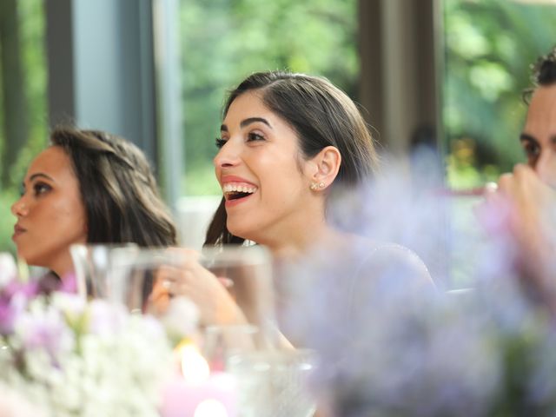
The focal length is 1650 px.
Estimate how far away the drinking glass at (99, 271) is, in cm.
182.9
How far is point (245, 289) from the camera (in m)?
1.463
